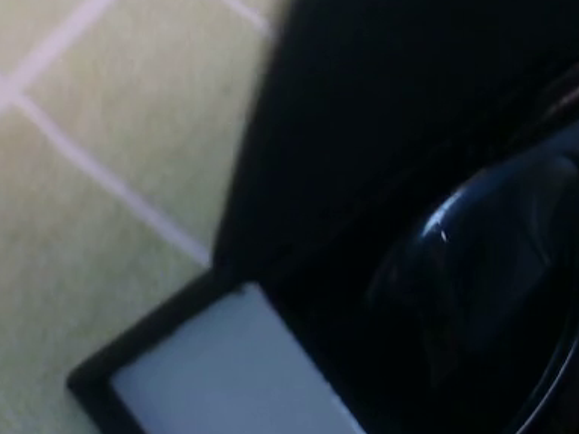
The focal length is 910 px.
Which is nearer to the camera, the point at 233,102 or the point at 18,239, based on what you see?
the point at 18,239

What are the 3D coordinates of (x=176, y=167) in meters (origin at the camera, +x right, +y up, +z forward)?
(-0.017, 0.007, 0.135)

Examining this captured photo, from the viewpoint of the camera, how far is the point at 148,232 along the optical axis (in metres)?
0.126

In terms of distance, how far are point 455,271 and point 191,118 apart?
0.051 metres

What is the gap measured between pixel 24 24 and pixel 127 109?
1.8cm

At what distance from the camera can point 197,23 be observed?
151 mm

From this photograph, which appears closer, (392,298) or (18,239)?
(18,239)

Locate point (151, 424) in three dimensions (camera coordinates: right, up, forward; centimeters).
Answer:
(-1.7, -2.5, 11.1)

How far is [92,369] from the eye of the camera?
4.41 inches

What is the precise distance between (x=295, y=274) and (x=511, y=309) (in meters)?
0.045

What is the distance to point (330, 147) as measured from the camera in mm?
150

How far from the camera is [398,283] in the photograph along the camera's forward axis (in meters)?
0.143

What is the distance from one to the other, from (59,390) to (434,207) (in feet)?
0.234

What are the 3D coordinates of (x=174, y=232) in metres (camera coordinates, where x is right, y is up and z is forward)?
(-0.016, -0.002, 0.129)

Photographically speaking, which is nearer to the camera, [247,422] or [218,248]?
[247,422]

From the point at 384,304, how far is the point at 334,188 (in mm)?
20

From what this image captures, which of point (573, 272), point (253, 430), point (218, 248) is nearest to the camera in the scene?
point (253, 430)

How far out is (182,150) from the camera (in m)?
0.137

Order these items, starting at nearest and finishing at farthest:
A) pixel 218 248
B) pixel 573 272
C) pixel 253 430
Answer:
1. pixel 253 430
2. pixel 218 248
3. pixel 573 272

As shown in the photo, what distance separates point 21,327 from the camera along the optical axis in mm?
110

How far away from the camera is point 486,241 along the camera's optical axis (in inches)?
6.23

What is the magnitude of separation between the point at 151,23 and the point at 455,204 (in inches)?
2.31

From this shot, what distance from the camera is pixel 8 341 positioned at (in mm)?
108
